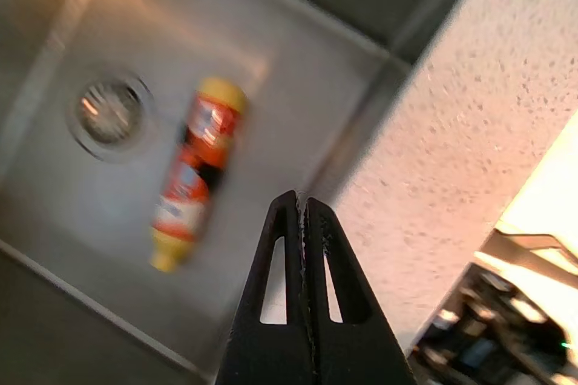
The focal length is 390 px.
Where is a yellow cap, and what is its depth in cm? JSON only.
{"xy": [163, 261], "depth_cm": 46.8}
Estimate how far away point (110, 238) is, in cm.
51.2
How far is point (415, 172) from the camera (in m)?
0.262
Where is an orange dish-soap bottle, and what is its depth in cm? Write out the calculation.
Location: (219, 100)
Opposite edges: (161, 271), (227, 81)
Apparent size = sqrt((227 - 161)^2 + (271 - 81)^2) = 201 px
Physical size: about 23.3 cm
Distance from the camera = focal length * physical size / apparent size = 390 * 23.3 / 201 = 45.2 cm
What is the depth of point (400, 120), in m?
0.260
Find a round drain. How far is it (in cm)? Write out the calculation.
Location: (106, 123)
Opposite edges: (98, 158), (118, 78)
Apparent size = sqrt((118 - 98)^2 + (158 - 78)^2) = 82 px
Physical size: about 10.3 cm
Distance from the camera = focal length * physical size / apparent size = 390 * 10.3 / 82 = 49.0 cm
